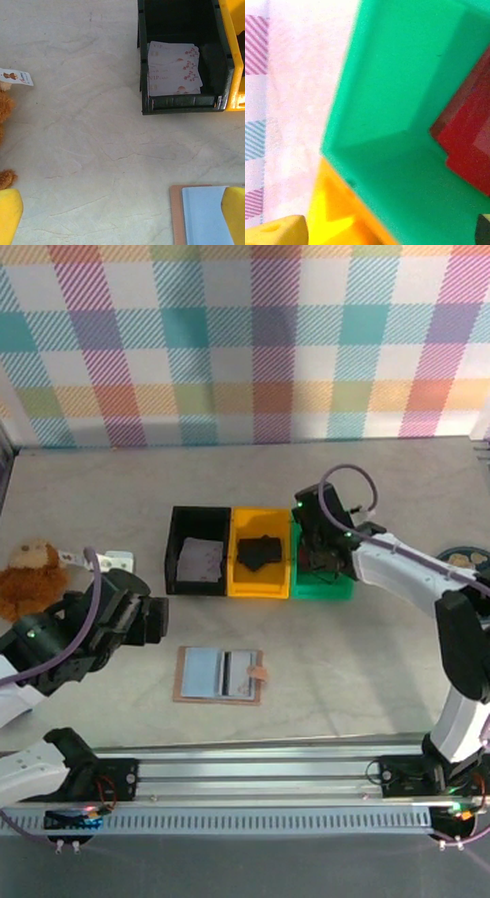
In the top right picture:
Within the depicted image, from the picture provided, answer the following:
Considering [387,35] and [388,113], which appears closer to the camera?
[387,35]

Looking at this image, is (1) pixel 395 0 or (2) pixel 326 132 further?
(2) pixel 326 132

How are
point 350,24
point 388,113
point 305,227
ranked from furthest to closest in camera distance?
point 350,24 > point 388,113 > point 305,227

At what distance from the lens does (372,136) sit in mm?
179

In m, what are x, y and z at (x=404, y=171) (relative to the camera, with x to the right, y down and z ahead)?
(0.025, 0.033, 0.162)

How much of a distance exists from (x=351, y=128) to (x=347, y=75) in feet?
0.126

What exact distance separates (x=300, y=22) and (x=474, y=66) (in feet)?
0.734

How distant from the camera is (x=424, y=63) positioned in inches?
6.34

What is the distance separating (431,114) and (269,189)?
0.406m

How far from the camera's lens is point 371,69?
13.9 cm

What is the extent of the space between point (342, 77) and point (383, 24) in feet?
0.113

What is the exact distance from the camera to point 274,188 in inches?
18.13

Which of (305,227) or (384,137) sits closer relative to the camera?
(305,227)

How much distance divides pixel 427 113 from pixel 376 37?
0.080 meters

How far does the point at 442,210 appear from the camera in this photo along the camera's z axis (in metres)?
0.140

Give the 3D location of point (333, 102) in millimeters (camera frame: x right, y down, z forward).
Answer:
(-19, -12, 146)

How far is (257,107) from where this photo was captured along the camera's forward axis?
433 millimetres

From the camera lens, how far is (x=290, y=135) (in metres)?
0.375

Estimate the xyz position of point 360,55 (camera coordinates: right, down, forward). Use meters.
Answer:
(-0.003, -0.033, 0.126)

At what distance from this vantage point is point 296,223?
0.275ft

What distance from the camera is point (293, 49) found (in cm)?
32.4

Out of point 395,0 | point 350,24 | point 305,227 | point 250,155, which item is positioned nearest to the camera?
point 305,227

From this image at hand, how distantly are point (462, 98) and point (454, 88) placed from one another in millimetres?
11
